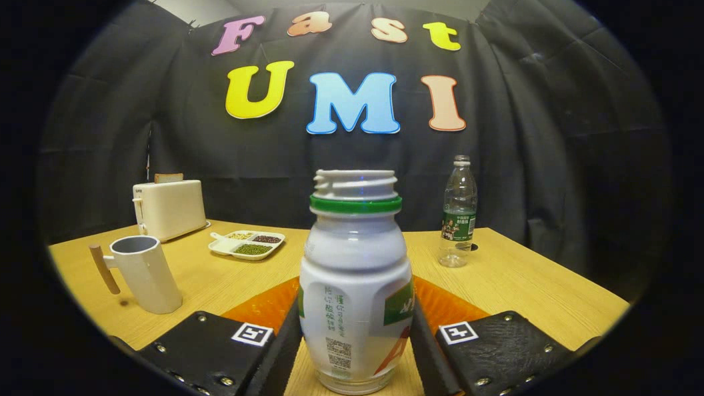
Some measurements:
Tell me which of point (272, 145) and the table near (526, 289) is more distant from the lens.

point (272, 145)

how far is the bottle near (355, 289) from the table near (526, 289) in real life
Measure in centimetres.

~32.8cm

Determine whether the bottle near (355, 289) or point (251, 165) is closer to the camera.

the bottle near (355, 289)

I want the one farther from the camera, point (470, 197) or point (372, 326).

point (470, 197)

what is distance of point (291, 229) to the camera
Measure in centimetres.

~61.5cm

